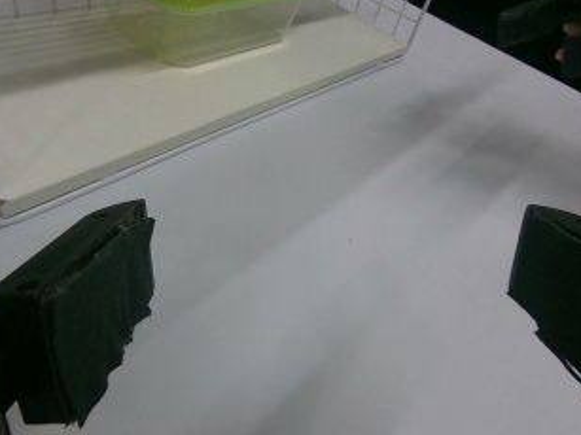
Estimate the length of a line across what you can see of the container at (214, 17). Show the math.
Real span ≈ 13.7 cm
Opposite edges: (116, 24), (290, 24)
Apparent span = 290 - 116 = 174 px
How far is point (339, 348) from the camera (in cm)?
18.6
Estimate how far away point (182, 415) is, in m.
0.151
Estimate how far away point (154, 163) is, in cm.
23.6
